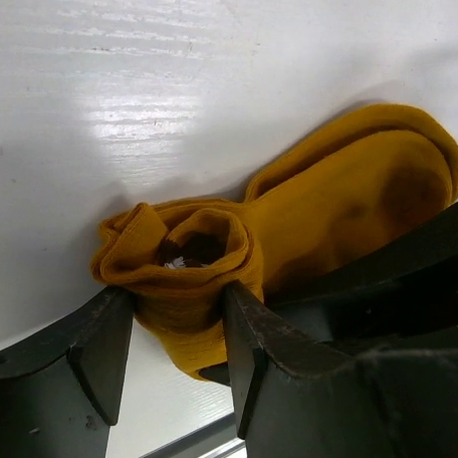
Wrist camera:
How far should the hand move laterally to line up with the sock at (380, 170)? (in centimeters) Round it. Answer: 9 centimeters right
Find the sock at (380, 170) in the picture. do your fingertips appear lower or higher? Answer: lower
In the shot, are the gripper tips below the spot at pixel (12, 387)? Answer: no
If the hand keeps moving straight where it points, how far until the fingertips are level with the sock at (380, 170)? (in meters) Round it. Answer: 0.05 meters
